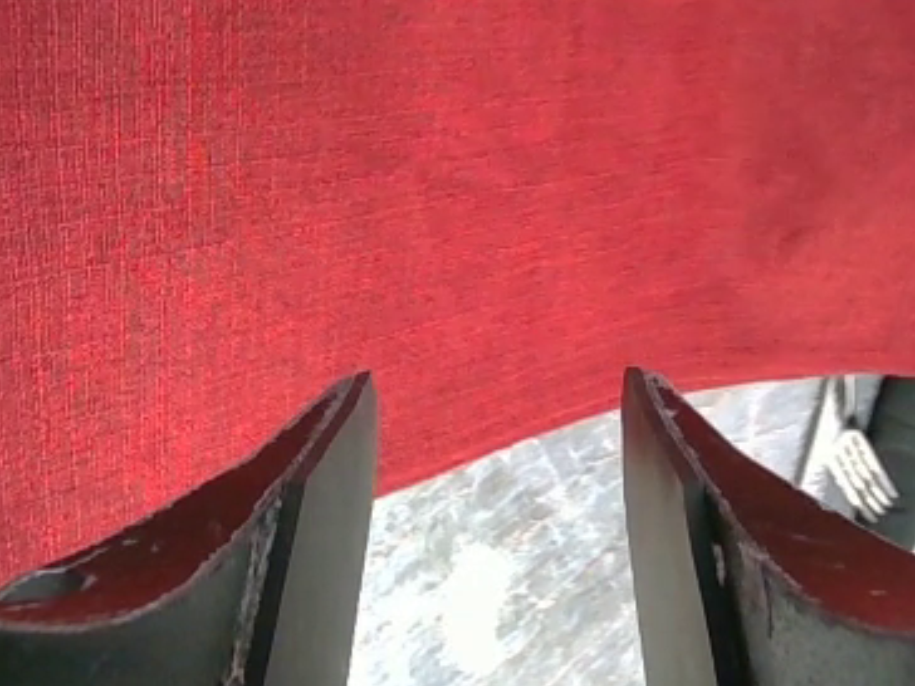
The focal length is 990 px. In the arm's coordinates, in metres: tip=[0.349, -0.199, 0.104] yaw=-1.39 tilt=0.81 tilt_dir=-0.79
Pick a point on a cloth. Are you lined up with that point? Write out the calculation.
Cloth: pixel (194, 43)
Going straight down, the gripper lands at: (215, 214)
Gap right in the picture ≈ 0.001 m
Gap up in the picture ≈ 0.037 m
Picture right, in the arm's axes = (cos(yaw), sin(yaw)) = (cos(-1.39), sin(-1.39)) = (0.180, -0.984)
Picture up, in the arm's axes = (-sin(yaw), cos(yaw)) = (0.984, 0.180)
Move = gap right * picture right + gap up * picture up = 0.001 * (0.180, -0.984) + 0.037 * (0.984, 0.180) = (0.037, 0.006) m
Goal = tip + move = (0.349, -0.199) + (0.037, 0.006) = (0.386, -0.193) m
Length of the move = sqrt(0.037^2 + 0.006^2) = 0.037 m
Lined up (within 0.02 m)? 0.037 >= 0.02, so no
